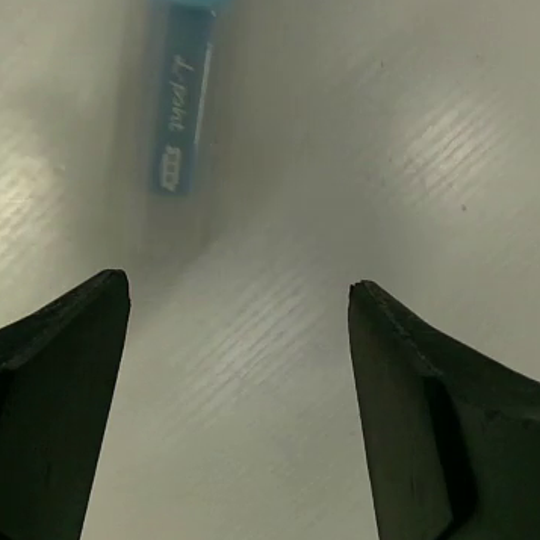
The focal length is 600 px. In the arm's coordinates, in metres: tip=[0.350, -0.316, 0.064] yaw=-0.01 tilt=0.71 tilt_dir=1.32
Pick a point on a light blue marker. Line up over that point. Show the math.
Light blue marker: pixel (185, 21)
Where the gripper would land: (211, 244)
Offset right in the picture: about -0.009 m
Offset up in the picture: about 0.068 m
Picture right, in the arm's axes = (cos(yaw), sin(yaw)) = (cos(-0.01), sin(-0.01)) = (1.000, -0.010)
Picture up, in the arm's axes = (-sin(yaw), cos(yaw)) = (0.010, 1.000)
Move = offset right * picture right + offset up * picture up = -0.009 * (1.000, -0.010) + 0.068 * (0.010, 1.000) = (-0.008, 0.068) m
New position = tip + move = (0.350, -0.316) + (-0.008, 0.068) = (0.342, -0.248) m
Distance to move = sqrt((-0.008)^2 + 0.068^2) = 0.068 m
Lined up before the move (within 0.02 m)? 0.068 >= 0.02, so no
